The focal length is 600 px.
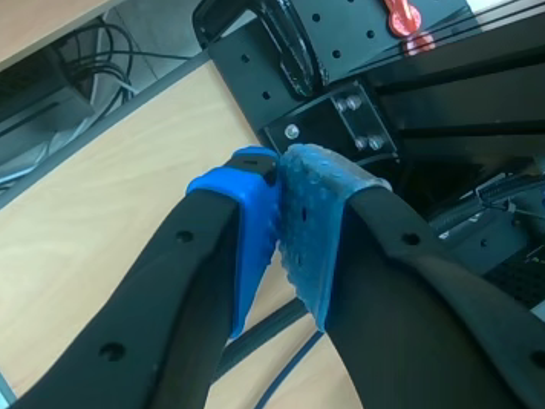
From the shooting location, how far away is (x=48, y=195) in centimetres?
40.4

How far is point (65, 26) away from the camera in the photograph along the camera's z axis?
410 millimetres

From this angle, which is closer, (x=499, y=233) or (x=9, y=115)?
(x=499, y=233)

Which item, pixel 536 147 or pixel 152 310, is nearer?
pixel 152 310

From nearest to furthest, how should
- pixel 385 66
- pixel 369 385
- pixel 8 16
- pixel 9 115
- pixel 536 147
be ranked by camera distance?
pixel 369 385 < pixel 536 147 < pixel 385 66 < pixel 8 16 < pixel 9 115

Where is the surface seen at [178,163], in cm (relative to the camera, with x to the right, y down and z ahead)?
(-6.7, -2.9, 42.1)

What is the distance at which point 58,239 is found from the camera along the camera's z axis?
0.409 m

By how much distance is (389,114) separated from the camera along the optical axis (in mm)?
373

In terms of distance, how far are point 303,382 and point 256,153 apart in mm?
361

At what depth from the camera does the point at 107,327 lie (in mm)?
73

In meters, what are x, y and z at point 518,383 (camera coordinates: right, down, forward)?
(0.026, 0.019, 0.067)

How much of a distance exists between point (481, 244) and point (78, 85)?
1.473 ft

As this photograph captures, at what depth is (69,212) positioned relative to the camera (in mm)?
408

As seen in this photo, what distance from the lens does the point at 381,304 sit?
0.318ft

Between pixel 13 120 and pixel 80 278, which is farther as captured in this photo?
pixel 13 120

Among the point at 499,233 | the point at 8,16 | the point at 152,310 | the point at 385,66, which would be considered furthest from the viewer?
the point at 499,233

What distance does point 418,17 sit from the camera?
435mm

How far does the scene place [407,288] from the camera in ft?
0.290

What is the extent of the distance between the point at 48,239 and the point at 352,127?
22.4 cm

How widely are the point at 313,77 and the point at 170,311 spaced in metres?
0.354

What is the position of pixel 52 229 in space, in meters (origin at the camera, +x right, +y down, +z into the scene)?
(-0.151, 0.017, 0.407)

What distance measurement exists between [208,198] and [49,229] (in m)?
0.333

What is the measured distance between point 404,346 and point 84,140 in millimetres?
356
